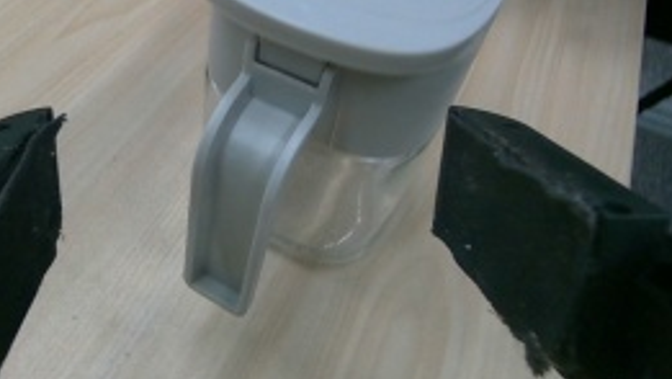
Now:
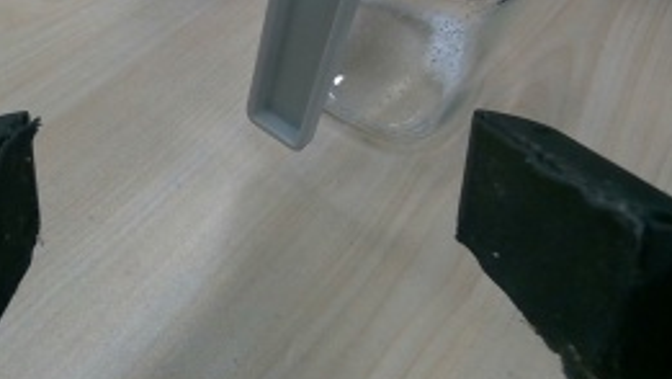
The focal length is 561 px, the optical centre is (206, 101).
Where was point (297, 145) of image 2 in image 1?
[240, 310]
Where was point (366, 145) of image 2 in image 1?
[306, 272]
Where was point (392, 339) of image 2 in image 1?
out of view
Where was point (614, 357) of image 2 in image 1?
on the gripper
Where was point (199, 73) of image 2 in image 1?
[133, 214]
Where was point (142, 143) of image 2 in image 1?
[84, 309]
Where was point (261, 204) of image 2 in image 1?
[212, 361]
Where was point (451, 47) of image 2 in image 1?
hidden
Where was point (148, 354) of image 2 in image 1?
out of view
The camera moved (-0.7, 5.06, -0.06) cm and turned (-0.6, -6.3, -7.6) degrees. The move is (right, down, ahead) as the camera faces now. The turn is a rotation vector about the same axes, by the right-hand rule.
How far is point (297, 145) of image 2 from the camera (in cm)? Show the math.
In image 1: (240, 310)
Lens distortion: small
Without the rotation = (240, 310) rotated by (0.6, 6.3, 7.6) degrees = (274, 312)
Parallax in y = 312 − 145 = 167 px
Pixels from centre = 312 − 101 = 211 px
Depth = (focal length × move down − pixels from centre × move ahead) ÷ parallax = (561 × 5.06 − 211 × (-0.06)) ÷ 167 = (2838.66 − (-12.66)) ÷ 167 = 2851.32 ÷ 167 = 17.1 cm
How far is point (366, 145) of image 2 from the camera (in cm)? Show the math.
In image 1: (306, 272)
Lens distortion: small
Without the rotation = (306, 272) rotated by (0.6, 6.3, 7.6) degrees = (347, 286)
Parallax in y = 286 − 145 = 141 px
Pixels from centre = 286 − 101 = 185 px
Depth = (focal length × move down − pixels from centre × move ahead) ÷ parallax = (561 × 5.06 − 185 × (-0.06)) ÷ 141 = (2838.66 − (-11.1)) ÷ 141 = 2849.76 ÷ 141 = 20.2 cm
